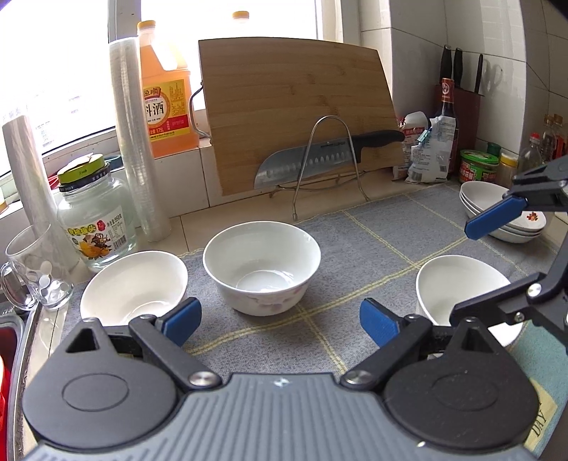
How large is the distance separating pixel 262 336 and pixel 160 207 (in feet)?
0.82

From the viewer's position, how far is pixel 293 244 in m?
0.28

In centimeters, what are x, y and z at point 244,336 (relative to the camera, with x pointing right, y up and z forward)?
(-3.2, -8.6, 21.8)

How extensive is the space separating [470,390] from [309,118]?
15.93 inches

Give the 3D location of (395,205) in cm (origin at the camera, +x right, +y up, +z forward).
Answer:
(19.6, 5.7, 42.5)

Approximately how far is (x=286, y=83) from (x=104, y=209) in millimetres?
317

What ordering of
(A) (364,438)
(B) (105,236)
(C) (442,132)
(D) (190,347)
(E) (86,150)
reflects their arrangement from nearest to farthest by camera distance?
1. (A) (364,438)
2. (D) (190,347)
3. (B) (105,236)
4. (E) (86,150)
5. (C) (442,132)

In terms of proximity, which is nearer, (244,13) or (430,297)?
(430,297)

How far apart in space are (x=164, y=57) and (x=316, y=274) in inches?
15.88

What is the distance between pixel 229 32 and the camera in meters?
0.36

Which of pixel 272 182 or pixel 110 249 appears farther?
pixel 272 182

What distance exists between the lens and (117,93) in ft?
0.82

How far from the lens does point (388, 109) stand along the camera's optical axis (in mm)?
436

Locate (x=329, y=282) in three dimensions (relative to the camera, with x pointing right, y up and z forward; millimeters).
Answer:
(52, -47, 278)

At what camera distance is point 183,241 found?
1.200ft

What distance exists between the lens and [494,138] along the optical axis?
484mm

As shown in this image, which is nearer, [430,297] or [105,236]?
[430,297]

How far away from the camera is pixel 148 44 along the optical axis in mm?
294

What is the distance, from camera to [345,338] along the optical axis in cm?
21.5

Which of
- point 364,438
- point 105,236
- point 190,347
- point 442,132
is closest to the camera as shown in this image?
point 364,438

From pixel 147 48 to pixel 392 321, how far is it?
0.46 meters

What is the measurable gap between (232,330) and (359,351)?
0.11 metres

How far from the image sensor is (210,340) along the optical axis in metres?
0.22
